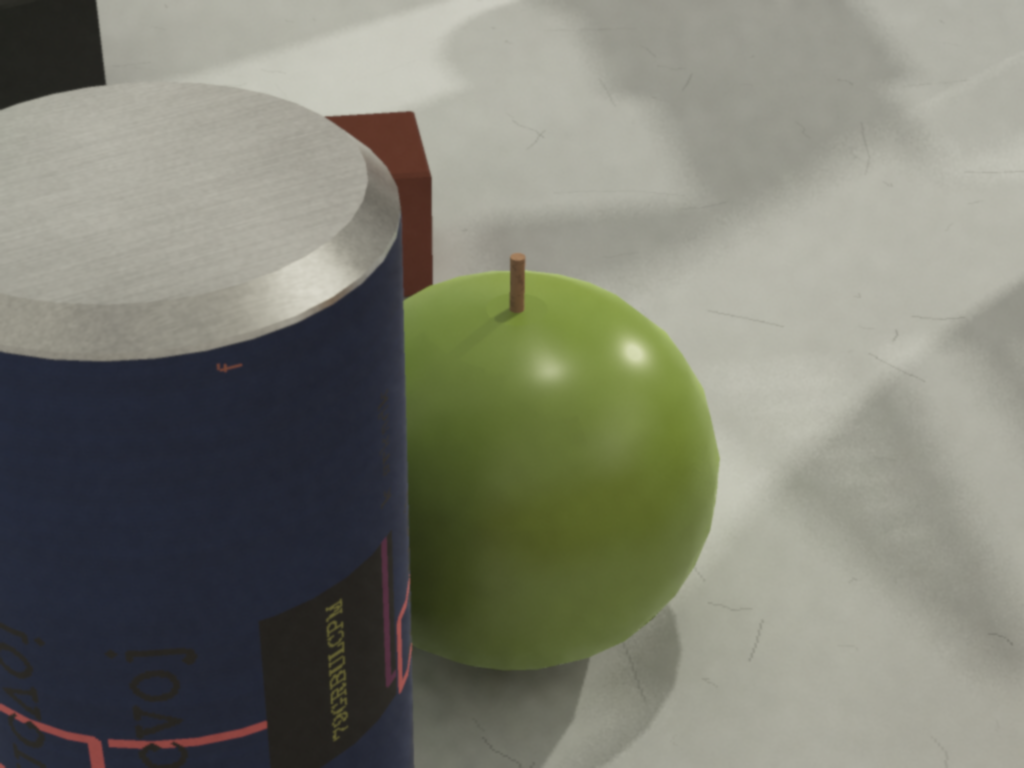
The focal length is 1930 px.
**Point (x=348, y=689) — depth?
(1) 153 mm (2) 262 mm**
(2)

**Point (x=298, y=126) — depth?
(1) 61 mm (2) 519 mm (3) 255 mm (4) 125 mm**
(3)

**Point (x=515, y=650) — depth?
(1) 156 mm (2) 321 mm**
(2)

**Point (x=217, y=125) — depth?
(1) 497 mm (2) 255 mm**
(2)

